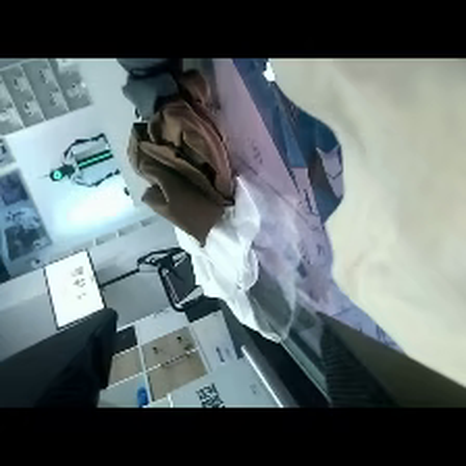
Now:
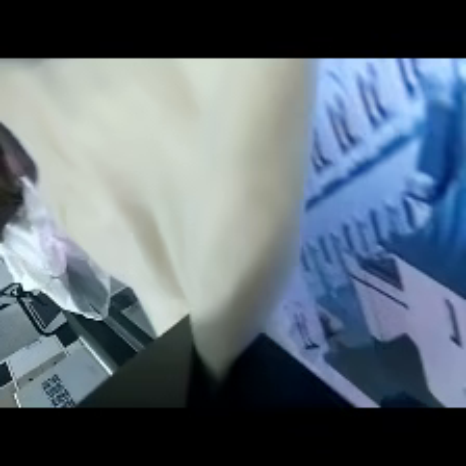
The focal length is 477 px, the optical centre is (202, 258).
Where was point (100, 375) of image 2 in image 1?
[265, 401]
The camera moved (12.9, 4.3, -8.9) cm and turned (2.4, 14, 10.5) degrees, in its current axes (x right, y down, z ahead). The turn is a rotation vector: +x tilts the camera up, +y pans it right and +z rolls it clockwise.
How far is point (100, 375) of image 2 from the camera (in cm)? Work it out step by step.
Same point in image 1: (265, 401)
Lens distortion: small
Without the rotation = (265, 401) rotated by (-2.4, -14, -10.5) degrees = (176, 418)
Parallax in x = 176 − 100 = 76 px
Pixels from centre = 176 − 202 = -26 px
Depth = (focal length × move right − pixels from centre × move ahead) ÷ parallax = (477 × 12.9 − (-26) × (-8.9)) ÷ 76 = (6153.3 − 231.4) ÷ 76 = 5921.9 ÷ 76 = 77.9 cm
